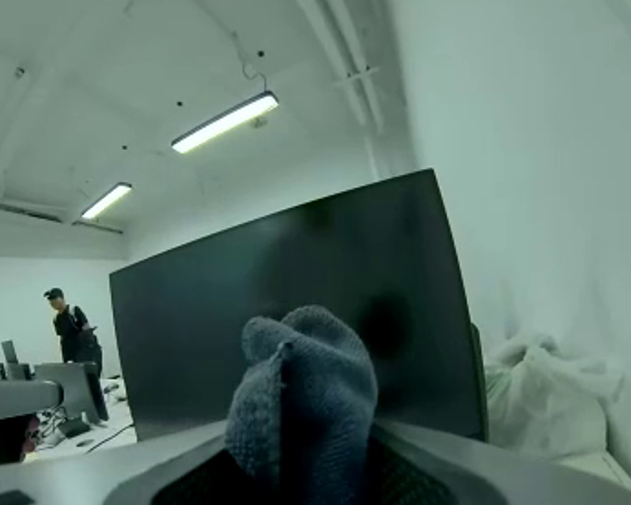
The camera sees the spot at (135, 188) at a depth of 403.8 cm.
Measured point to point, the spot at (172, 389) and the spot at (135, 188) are 471.7 cm apart.
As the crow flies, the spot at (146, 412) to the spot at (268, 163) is 375.4 cm.
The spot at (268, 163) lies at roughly 381.2 cm from the camera.
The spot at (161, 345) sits 41.9 cm from the camera.
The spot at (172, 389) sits 40.5 cm from the camera.
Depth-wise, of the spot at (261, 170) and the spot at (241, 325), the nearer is the spot at (241, 325).
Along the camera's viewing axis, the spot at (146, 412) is 42.0 cm out.
